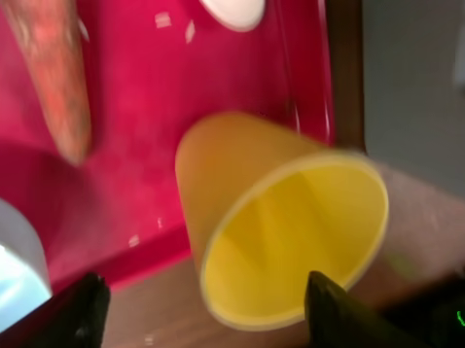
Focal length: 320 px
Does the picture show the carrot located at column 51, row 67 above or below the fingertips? above
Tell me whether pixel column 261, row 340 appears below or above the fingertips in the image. below
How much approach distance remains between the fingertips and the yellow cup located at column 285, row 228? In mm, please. 53
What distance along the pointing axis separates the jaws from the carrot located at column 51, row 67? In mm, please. 53
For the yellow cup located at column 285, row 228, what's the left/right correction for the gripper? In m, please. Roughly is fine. right by 0.04
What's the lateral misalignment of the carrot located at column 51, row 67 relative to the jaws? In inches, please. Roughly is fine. left by 2
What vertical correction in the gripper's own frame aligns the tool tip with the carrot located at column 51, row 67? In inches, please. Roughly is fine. up by 2
